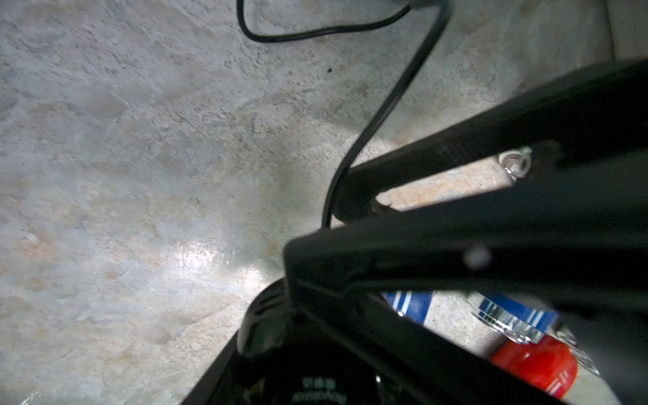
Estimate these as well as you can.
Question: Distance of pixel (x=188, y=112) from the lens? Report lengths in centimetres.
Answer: 11.4 centimetres.

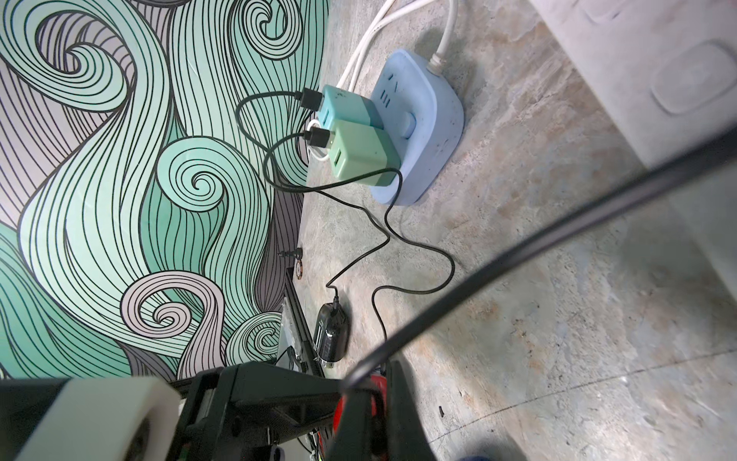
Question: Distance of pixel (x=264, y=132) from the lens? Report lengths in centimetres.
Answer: 50.2 centimetres.

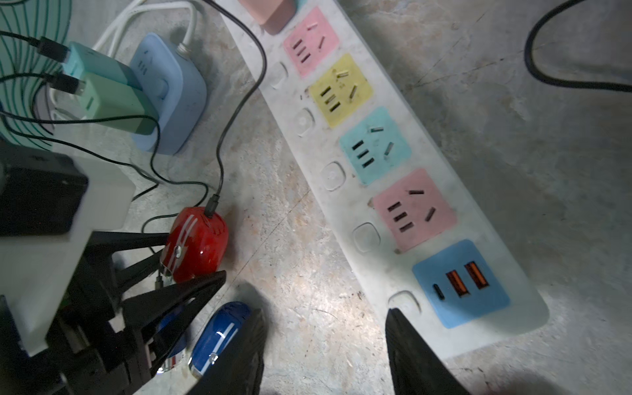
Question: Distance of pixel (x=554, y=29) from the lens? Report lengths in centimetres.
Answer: 12.7 centimetres.

